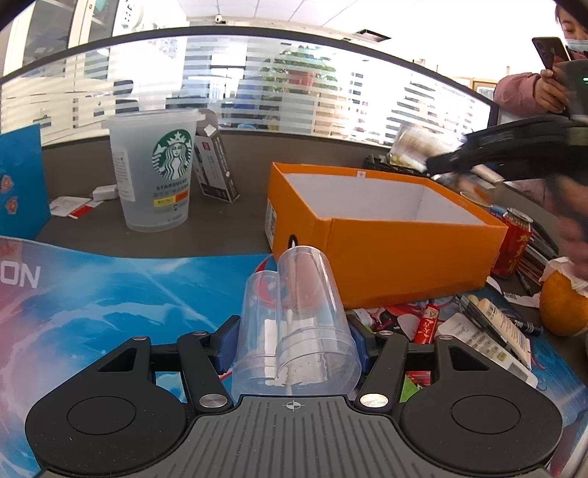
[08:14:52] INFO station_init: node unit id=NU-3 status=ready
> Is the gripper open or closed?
Mostly closed on something
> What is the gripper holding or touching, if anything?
Clear plastic cups
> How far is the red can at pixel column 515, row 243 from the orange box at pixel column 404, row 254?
Approx. 267 mm
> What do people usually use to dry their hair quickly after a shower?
A hair dryer
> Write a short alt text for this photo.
A black robot gripper works at a cluttered table with an open bin and assorted small items near a window with blinds.
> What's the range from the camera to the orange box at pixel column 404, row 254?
Approx. 266 mm
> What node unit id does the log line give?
NU-3
